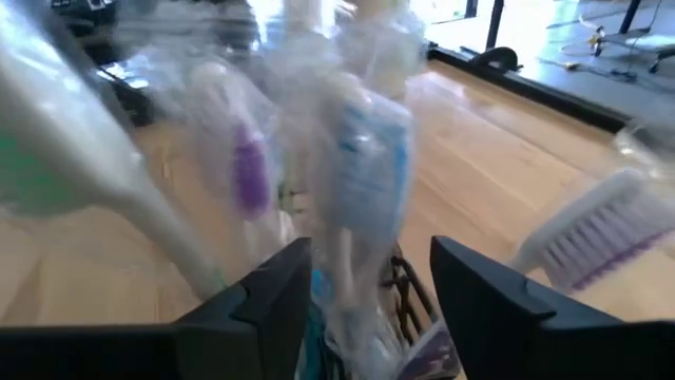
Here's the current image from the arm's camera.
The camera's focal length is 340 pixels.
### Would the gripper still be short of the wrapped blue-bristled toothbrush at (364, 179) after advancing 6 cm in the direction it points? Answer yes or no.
no

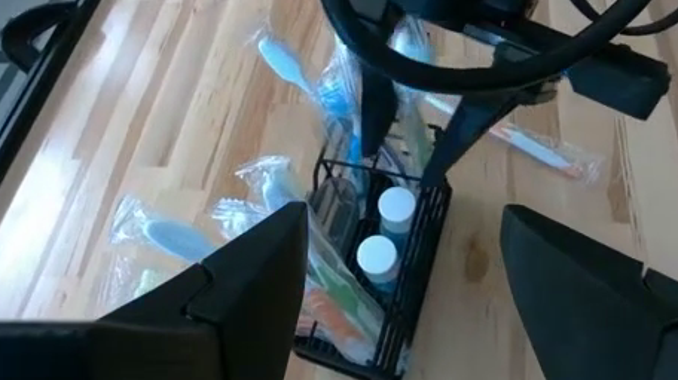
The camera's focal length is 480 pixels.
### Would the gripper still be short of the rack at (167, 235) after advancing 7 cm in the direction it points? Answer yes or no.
yes

